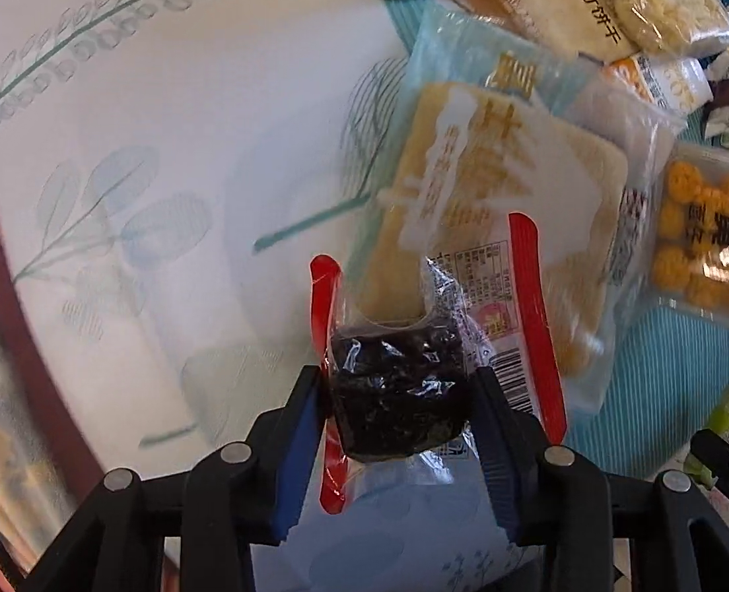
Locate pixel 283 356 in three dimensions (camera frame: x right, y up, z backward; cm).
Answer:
(-3.2, -2.4, -15.8)

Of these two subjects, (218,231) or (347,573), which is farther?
(347,573)

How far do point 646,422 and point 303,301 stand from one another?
21.4 centimetres

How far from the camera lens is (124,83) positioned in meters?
0.131

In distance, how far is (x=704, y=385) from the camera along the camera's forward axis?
0.206 metres

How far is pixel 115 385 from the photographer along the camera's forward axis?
0.150 m

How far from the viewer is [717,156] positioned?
13.7 centimetres

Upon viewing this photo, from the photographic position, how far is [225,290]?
0.151 m

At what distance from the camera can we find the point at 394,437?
108 mm

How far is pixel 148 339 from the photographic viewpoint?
14.9 centimetres

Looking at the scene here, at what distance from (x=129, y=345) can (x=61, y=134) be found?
0.316 ft

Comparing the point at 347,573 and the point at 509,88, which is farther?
the point at 347,573

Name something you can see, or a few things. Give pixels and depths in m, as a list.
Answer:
- cloth-covered counter [143, 106]: 0.134 m

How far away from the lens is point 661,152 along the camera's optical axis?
14.4cm

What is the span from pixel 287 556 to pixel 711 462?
0.254 m

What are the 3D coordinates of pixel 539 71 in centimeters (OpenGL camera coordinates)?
(7.0, 9.0, -13.6)

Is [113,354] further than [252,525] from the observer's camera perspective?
Yes

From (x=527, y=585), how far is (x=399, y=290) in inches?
8.55
